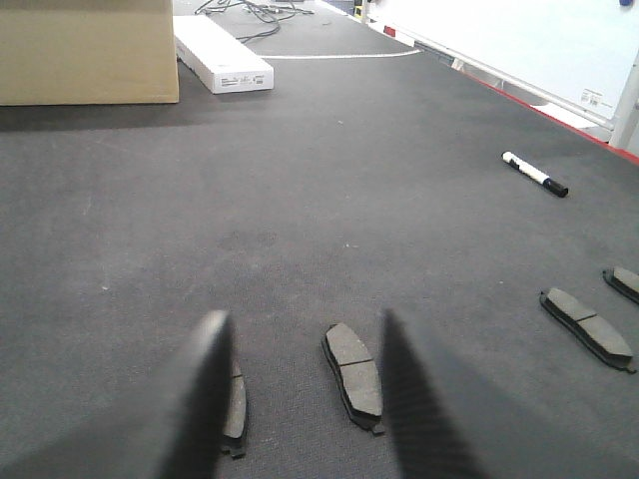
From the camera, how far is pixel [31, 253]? Approximately 548 millimeters.
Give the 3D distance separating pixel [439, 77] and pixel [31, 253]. Just about 1044 millimeters.
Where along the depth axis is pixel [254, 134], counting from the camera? Pixel [254, 134] sits about 879 millimeters away.
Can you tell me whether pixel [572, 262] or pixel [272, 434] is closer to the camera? Going with pixel [272, 434].
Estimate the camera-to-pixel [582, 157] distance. Close to 890 millimeters.
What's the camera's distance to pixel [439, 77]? Maybe 1267 millimeters.
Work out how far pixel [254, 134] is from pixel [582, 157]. Looks like 589 millimeters.
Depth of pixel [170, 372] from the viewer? Roughly 88 millimeters.
